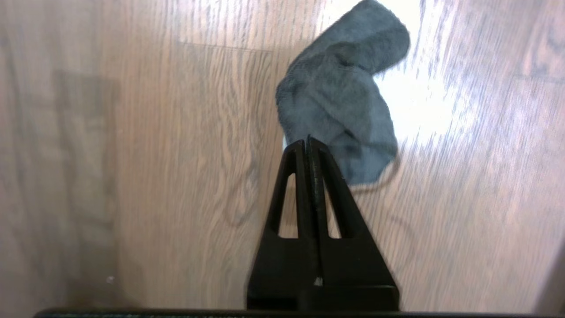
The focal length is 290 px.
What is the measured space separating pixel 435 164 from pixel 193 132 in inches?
12.19

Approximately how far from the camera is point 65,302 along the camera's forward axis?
52.5 centimetres

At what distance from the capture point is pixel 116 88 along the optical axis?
395 millimetres

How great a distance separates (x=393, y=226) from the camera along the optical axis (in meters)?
0.358

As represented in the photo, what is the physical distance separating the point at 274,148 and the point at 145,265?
30.1cm

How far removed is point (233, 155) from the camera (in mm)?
380

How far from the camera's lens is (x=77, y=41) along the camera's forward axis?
0.391 metres

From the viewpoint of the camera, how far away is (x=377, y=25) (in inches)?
11.59

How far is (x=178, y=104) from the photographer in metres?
0.379

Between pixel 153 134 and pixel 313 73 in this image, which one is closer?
pixel 313 73

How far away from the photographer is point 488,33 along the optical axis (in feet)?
0.950

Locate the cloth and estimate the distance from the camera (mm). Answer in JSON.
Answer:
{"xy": [339, 101], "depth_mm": 283}

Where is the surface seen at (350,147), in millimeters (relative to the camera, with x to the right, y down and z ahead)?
(76, -14, 322)

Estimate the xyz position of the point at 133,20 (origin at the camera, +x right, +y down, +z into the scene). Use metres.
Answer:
(-0.198, -0.183, 0.367)

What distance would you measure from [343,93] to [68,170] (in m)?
0.446

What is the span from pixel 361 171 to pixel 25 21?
0.516 m

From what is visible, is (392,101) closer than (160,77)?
Yes
